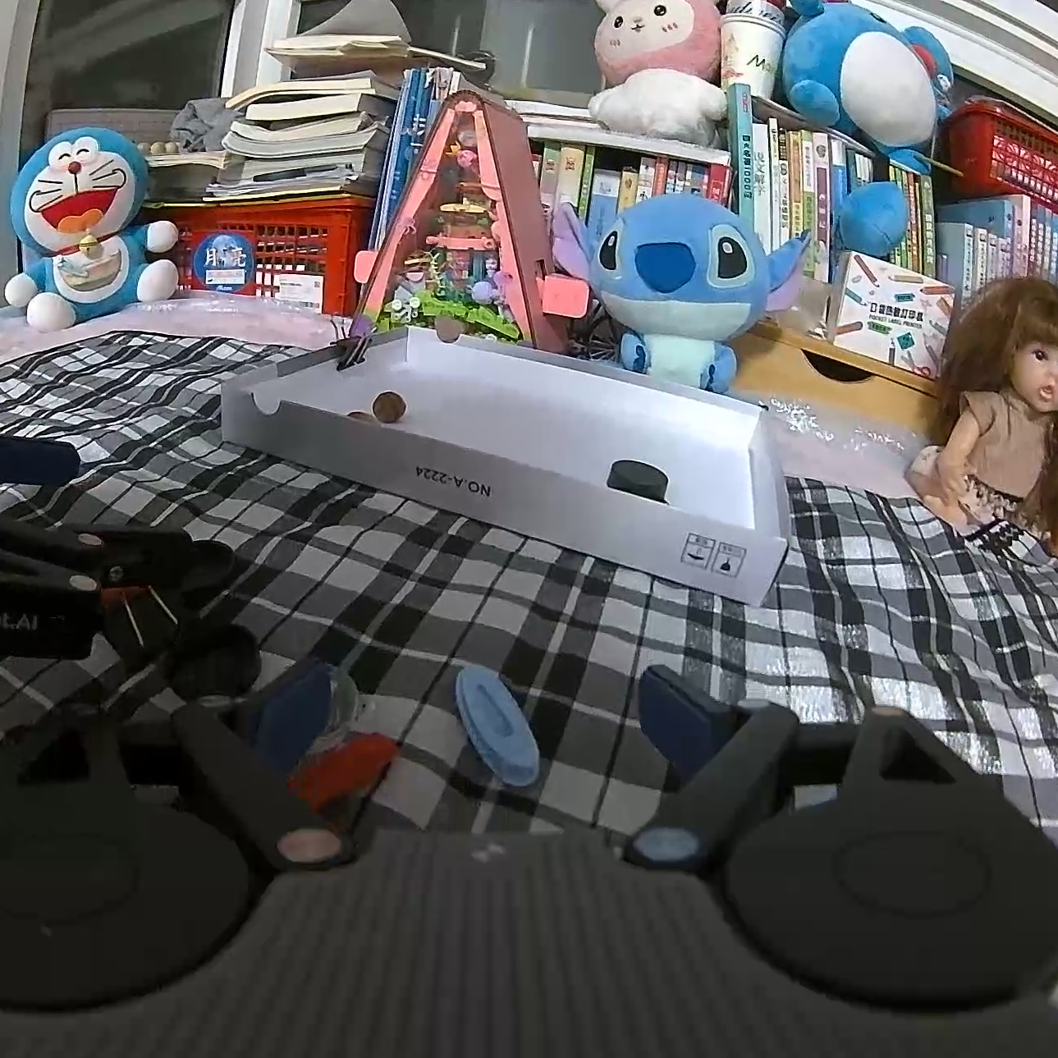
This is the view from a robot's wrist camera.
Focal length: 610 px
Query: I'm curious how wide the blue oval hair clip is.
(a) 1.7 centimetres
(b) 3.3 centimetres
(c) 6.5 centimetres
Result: a
